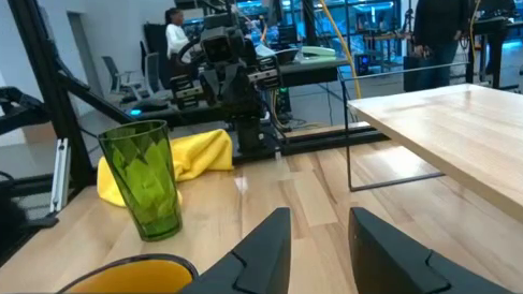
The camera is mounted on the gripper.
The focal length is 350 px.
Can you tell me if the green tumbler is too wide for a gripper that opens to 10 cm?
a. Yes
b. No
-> b
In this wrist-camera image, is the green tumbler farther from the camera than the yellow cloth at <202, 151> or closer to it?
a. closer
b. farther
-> a
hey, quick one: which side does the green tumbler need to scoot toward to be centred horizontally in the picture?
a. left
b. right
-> b
